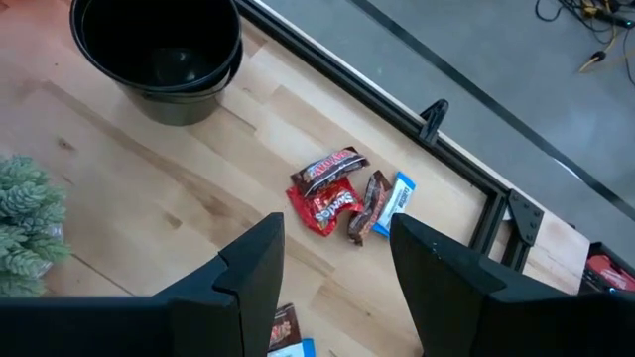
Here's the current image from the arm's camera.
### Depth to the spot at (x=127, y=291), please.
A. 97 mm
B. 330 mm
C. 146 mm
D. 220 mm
B.

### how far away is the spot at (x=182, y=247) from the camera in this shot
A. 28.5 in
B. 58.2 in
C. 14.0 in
C.

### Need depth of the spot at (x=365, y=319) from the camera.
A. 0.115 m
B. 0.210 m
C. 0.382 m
C.

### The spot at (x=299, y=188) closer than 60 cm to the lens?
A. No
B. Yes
B.

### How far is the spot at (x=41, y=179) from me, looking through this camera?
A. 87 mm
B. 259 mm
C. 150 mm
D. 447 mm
B.

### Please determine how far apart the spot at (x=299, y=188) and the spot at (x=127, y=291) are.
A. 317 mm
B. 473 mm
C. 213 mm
C.

